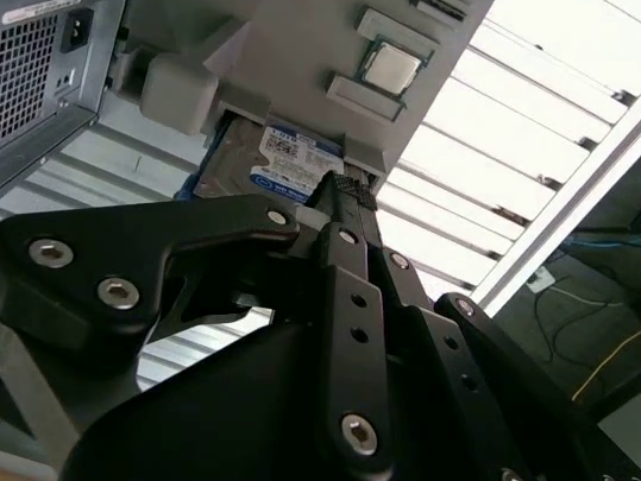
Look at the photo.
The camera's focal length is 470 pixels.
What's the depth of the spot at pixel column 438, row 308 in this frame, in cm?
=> 12.1
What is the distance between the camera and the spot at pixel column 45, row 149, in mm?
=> 295
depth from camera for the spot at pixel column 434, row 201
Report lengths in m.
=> 0.400
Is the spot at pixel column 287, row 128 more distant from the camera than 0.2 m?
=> Yes
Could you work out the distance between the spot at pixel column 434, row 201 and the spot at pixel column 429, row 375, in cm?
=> 32.7
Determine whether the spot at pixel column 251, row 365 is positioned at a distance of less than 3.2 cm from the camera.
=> No
